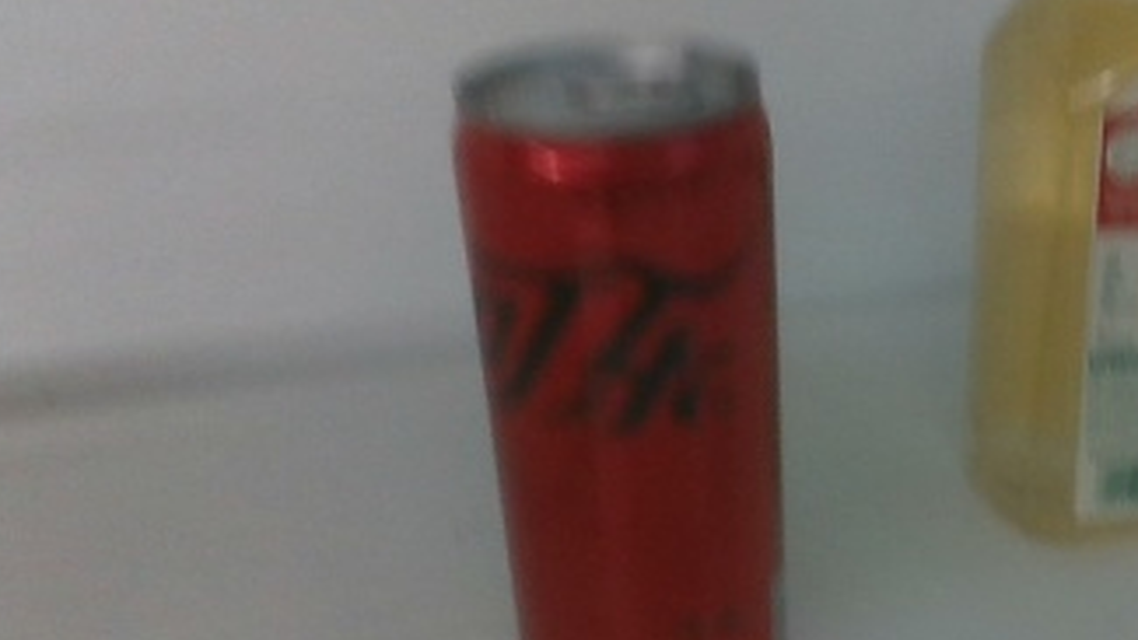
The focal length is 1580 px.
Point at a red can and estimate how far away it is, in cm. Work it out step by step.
Pixel: (618, 403)
Edge pixels: (490, 426), (775, 394)
Apparent span = √((775 - 490)² + (426 - 394)²) = 287 px
Physical span ≈ 5.4 cm
Distance = focal length × physical span / apparent span = 1580 × 5.4 / 287 = 29.7 cm
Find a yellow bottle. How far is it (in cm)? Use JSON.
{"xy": [1125, 229], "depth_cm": 37.4}
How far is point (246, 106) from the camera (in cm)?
49.4
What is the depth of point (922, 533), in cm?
44.3
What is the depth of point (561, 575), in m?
0.310
